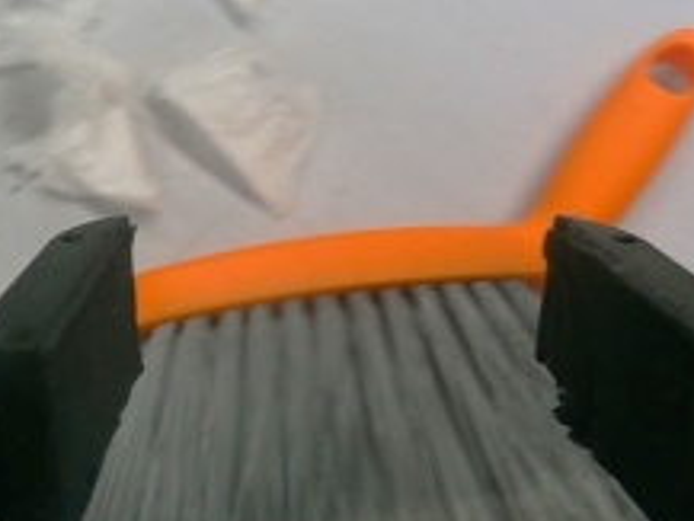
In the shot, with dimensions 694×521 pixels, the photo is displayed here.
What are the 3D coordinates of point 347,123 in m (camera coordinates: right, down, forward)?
(0.000, -0.043, 0.215)

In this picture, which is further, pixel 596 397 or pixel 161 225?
pixel 161 225

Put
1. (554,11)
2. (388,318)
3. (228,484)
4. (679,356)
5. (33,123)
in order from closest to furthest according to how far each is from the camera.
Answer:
(679,356) → (228,484) → (388,318) → (33,123) → (554,11)

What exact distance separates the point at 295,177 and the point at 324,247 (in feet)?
0.12

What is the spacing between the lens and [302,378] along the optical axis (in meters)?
0.16

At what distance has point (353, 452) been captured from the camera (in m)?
0.16

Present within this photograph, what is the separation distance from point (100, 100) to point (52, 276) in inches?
5.02

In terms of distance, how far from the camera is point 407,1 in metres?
0.24

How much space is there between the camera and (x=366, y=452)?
0.16 m

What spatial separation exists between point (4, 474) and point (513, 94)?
7.78 inches

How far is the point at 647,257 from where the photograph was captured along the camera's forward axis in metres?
0.09

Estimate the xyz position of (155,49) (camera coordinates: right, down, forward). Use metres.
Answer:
(-0.063, -0.069, 0.218)

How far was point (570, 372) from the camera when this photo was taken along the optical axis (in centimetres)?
9.6

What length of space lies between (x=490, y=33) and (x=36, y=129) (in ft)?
0.50

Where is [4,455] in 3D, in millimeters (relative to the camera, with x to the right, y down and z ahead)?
(-34, 19, 67)

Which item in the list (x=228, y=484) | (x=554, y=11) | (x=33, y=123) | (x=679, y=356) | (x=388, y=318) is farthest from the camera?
(x=554, y=11)

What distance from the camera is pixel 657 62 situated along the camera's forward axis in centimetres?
23.2

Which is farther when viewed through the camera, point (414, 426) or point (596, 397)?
point (414, 426)

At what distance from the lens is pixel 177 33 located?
223 millimetres

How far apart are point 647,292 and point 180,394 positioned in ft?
0.36

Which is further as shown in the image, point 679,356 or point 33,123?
point 33,123

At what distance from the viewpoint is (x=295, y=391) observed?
0.535 feet

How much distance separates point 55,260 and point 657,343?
0.229 ft
